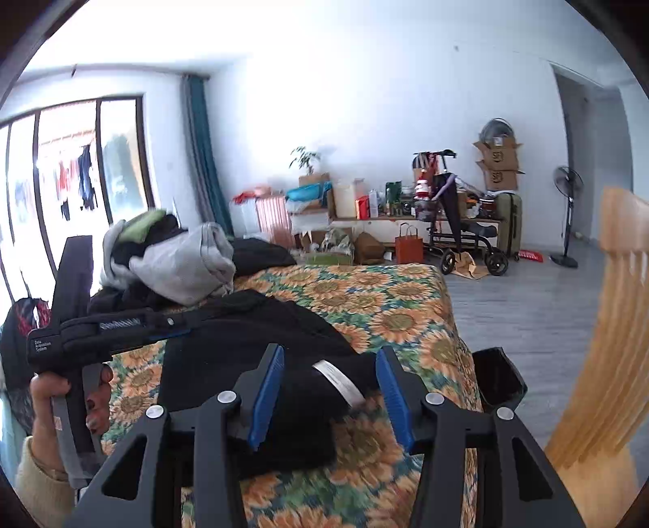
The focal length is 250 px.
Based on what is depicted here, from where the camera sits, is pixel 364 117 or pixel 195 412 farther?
pixel 364 117

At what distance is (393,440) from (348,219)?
7.194 ft

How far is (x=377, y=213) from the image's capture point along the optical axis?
2.209 m

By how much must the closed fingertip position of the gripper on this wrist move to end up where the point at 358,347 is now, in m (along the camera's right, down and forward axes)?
(0.038, 0.041, 0.168)

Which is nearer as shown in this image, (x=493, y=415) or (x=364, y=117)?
(x=493, y=415)

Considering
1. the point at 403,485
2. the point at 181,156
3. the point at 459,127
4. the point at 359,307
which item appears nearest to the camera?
the point at 403,485

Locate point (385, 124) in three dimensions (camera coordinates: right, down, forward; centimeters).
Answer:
(57.9, -155.6, 203.9)

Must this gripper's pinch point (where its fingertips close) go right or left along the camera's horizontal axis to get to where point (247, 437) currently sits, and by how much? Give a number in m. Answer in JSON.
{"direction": "left", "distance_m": 0.025}

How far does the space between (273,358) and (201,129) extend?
3.360m

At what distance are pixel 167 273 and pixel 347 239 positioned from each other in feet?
5.893

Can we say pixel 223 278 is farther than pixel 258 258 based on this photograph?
No

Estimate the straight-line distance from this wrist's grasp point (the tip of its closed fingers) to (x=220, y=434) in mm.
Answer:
79

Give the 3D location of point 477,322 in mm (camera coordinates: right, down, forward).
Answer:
(877, 227, 1258)

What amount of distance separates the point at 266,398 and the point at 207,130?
3427 mm

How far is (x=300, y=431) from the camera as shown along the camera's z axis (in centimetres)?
15.8

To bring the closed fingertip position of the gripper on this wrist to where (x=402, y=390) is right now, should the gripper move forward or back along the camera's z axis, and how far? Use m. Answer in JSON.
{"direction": "back", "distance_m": 0.047}

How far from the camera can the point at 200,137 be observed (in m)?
2.397

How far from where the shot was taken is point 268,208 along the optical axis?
2511 mm

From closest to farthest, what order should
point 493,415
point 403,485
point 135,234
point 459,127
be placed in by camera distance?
point 493,415
point 403,485
point 135,234
point 459,127

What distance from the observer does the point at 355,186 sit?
2172 mm

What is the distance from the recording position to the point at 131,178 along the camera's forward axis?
76.51 inches

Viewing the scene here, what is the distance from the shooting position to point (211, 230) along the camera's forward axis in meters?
0.492

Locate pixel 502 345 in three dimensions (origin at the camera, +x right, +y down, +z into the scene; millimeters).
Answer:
(921, 324, 1043)

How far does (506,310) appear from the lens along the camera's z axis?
1.292m

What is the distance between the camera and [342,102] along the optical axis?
204.2cm

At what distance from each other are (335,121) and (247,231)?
161.8cm

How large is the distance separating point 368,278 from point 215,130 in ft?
10.443
